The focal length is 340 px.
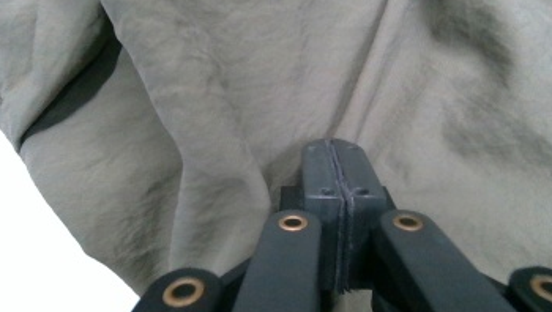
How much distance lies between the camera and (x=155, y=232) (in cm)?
10.1

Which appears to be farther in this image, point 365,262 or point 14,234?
point 14,234

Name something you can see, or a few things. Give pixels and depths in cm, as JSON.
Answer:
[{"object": "garment", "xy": [354, 63], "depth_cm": 10.6}]

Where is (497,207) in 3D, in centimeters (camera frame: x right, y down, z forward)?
(6.7, 1.6, 10.0)

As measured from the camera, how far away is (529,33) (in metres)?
0.107

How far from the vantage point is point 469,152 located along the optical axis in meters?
0.104

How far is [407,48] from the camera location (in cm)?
11.3

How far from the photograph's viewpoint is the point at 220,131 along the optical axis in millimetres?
95

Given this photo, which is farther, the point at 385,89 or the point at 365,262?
the point at 385,89

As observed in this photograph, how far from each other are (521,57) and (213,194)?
0.347 ft

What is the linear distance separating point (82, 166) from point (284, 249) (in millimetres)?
87

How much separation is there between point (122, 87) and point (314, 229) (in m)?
0.082

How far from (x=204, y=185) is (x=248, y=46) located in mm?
44

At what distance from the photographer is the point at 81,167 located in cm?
11.7

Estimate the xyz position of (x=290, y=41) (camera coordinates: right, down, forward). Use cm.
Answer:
(0.5, -3.6, 10.6)

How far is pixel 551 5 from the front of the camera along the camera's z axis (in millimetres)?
119

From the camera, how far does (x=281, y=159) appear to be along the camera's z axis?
4.04 inches
